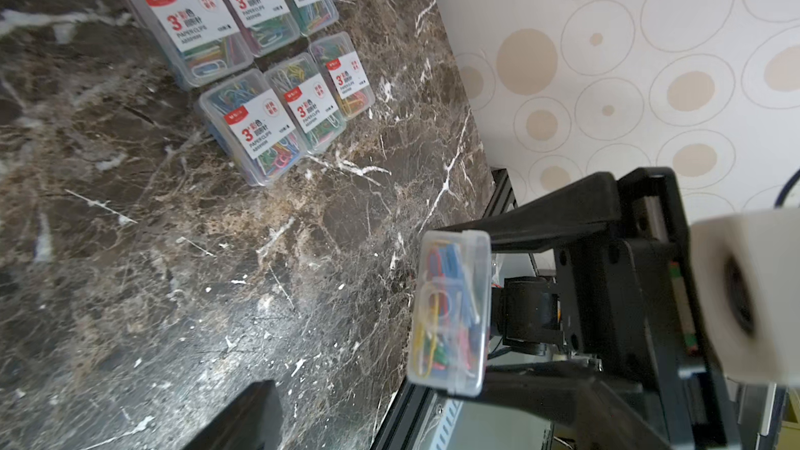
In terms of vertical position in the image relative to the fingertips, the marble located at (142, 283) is further up.
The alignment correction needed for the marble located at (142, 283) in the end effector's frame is 17.1cm to the left and 4.6cm down.
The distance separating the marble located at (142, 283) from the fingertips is 20.4cm.
